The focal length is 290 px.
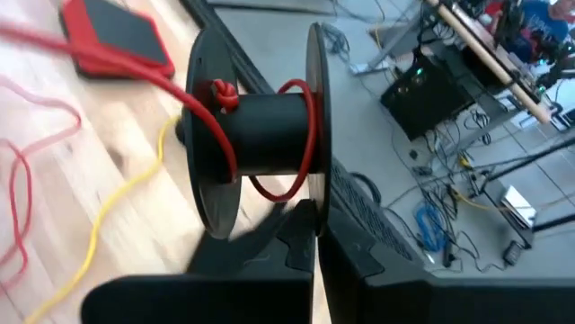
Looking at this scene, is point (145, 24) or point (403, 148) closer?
point (145, 24)

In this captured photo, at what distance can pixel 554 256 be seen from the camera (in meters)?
2.518

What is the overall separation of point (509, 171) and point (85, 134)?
284.7 centimetres

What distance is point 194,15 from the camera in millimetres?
500

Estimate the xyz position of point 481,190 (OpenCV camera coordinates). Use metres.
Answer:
(1.561, 0.219, 2.343)

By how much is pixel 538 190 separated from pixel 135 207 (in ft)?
11.310

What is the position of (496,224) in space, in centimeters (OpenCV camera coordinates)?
(170.3, 50.2, 236.5)

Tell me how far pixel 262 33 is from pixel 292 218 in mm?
2209

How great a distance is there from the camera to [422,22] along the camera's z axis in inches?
85.61

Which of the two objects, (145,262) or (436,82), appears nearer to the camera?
(145,262)

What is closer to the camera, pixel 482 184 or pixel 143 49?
pixel 143 49

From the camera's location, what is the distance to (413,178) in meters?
2.085

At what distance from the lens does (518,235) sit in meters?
2.317

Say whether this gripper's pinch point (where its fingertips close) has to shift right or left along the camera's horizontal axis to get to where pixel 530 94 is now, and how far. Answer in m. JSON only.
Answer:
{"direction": "right", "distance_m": 1.453}

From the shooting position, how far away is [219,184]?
0.104 metres

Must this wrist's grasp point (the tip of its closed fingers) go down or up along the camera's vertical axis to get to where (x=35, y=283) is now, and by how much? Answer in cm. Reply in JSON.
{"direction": "down", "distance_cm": 7.7}

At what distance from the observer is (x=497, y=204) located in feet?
7.569

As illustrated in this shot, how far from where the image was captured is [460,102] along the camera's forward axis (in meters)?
2.095

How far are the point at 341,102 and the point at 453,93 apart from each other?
31.78 inches

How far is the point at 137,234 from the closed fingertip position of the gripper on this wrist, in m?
0.243

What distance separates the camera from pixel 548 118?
171.2 centimetres

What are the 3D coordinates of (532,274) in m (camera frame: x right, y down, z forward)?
(1.849, 0.840, 2.188)

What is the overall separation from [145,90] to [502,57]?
2.284m

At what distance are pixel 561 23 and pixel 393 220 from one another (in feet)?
7.071

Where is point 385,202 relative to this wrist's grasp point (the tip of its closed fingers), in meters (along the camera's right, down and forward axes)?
(0.585, 0.219, 1.677)

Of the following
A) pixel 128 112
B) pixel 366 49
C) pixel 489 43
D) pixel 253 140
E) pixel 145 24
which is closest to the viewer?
pixel 253 140

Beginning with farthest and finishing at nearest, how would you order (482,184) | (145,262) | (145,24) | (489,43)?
(482,184)
(489,43)
(145,24)
(145,262)
